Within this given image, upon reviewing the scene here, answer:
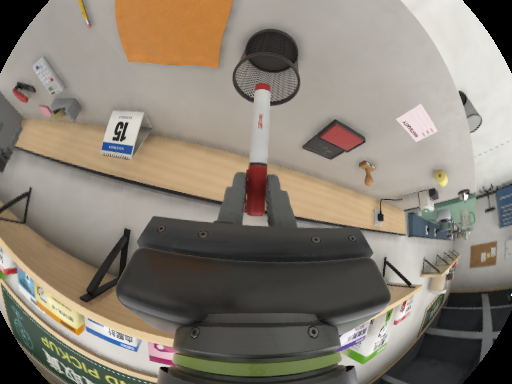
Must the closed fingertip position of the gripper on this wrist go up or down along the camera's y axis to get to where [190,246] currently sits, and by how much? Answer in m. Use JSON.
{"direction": "down", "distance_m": 0.031}

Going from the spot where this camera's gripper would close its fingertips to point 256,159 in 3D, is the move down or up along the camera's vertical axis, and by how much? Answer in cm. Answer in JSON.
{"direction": "up", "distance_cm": 2.0}

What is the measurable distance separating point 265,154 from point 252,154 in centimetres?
1.2

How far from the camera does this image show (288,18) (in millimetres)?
142

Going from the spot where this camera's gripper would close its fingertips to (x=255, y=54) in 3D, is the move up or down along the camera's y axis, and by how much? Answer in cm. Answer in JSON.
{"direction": "up", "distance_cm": 13.5}

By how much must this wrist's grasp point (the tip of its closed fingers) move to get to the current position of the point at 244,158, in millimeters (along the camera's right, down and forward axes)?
(-38, -103, 398)

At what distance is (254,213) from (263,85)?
129mm

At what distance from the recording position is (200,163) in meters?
0.509

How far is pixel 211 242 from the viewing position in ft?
0.218

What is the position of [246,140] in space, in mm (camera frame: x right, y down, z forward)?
(-27, -149, 474)

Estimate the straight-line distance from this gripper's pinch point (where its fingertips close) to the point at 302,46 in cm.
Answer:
22.5

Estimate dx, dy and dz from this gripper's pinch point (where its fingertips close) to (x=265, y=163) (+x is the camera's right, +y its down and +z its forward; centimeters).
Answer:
(0.9, -1.7, -0.9)

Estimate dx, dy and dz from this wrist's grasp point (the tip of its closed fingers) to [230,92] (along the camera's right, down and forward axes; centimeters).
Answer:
(-5.2, -19.4, 14.0)

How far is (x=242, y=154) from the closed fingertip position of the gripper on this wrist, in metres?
0.415

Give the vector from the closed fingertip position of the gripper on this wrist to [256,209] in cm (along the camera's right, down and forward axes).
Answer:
(0.1, 2.5, -1.1)

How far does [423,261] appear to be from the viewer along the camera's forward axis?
3.356 feet

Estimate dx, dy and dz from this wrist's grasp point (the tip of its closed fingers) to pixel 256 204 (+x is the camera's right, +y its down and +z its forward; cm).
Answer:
(0.1, 2.0, -1.2)

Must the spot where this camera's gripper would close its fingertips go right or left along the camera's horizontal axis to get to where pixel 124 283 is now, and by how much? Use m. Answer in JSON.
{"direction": "left", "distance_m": 0.047}

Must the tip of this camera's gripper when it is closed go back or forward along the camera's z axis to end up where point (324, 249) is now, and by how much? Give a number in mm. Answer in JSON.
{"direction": "back", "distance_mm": 96}
